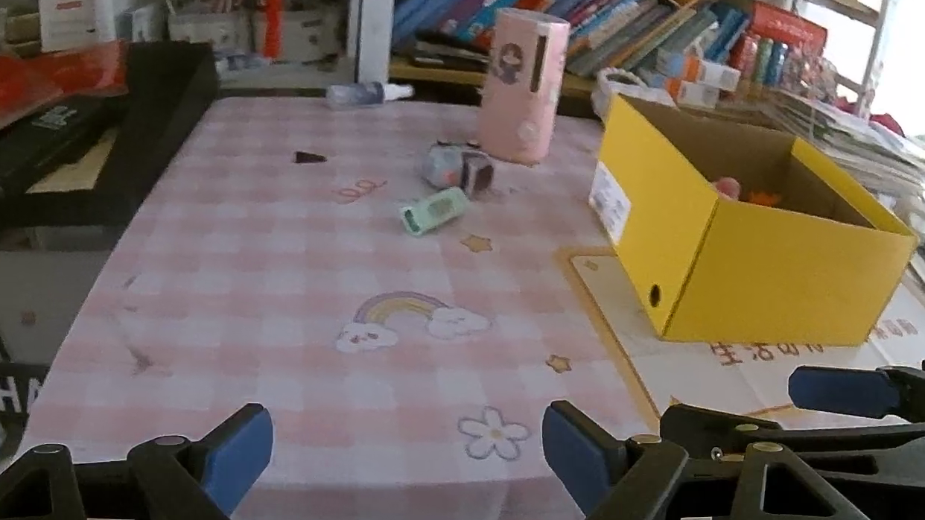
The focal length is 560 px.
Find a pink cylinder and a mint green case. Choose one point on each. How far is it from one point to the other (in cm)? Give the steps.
Pink cylinder: at (523, 90), depth ≈ 56.4 cm
Mint green case: at (432, 211), depth ≈ 46.6 cm
Gap across the image ≈ 17.8 cm
Depth gap = 56.4 − 46.6 = 9.8 cm
Total distance = √(gap across the image² + depth gap²) = √(17.8² + 9.8²) = 20.3 cm
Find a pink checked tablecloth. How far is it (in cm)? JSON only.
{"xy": [289, 301], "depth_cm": 38.0}
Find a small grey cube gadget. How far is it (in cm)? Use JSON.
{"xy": [458, 167], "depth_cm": 51.6}
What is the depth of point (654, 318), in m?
0.40
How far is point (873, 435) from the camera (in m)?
0.11
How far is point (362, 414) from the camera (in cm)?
30.6
